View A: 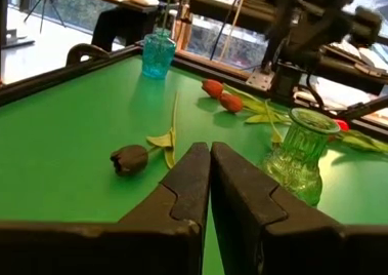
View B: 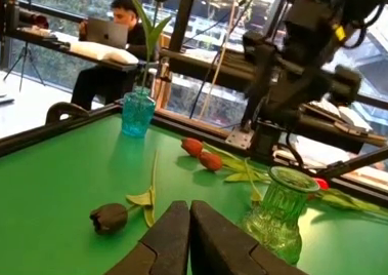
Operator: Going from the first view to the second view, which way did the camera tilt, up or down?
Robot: Up.
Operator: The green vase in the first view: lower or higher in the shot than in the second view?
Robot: Higher.
